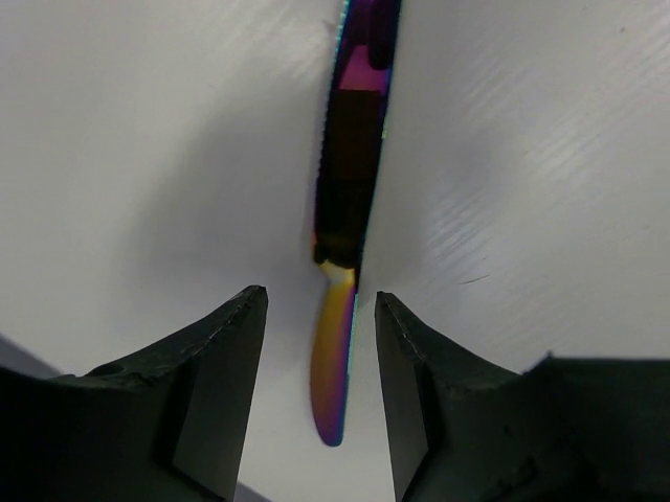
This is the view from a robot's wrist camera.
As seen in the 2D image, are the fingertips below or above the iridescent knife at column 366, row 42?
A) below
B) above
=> A)
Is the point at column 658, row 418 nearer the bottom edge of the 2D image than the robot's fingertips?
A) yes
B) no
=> A)
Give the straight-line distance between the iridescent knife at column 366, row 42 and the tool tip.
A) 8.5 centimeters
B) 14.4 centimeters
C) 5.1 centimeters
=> A)
